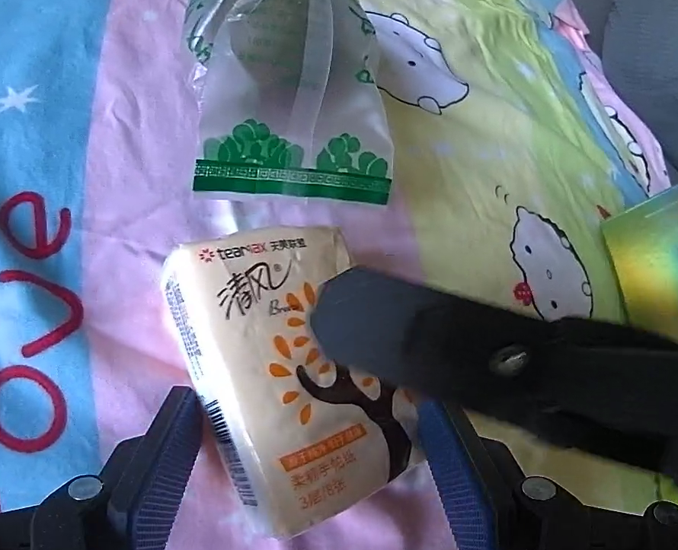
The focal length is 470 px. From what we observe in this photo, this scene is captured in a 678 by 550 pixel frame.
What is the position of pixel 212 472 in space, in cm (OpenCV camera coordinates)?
(-3.3, 5.3, 11.4)

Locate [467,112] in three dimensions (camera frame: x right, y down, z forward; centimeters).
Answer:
(7.0, -8.7, 23.6)

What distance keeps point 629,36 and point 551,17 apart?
103 mm

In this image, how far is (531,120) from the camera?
0.897 ft

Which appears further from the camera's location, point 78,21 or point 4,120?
point 78,21

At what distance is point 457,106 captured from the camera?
0.764 feet

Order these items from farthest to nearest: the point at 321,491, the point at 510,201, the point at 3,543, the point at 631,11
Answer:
1. the point at 631,11
2. the point at 510,201
3. the point at 321,491
4. the point at 3,543

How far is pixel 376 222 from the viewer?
174 mm

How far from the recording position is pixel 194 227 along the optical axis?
13.5 centimetres

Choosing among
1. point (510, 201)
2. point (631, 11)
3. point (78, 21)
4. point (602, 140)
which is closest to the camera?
point (78, 21)

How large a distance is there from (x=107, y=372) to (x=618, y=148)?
17.29 inches

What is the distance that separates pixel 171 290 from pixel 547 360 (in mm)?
83

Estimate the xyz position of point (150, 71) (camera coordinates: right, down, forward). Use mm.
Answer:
(-67, -74, 148)

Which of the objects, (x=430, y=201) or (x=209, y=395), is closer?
(x=209, y=395)

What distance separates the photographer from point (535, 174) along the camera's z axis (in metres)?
0.251

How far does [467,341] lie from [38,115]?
13.9cm

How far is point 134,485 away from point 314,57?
11.5cm

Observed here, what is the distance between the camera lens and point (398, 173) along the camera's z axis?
0.623ft

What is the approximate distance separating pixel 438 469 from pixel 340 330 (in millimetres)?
45

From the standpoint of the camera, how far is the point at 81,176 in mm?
122

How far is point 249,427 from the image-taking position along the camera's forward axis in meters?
0.097

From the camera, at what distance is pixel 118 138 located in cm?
13.3

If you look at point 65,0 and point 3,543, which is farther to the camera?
point 65,0
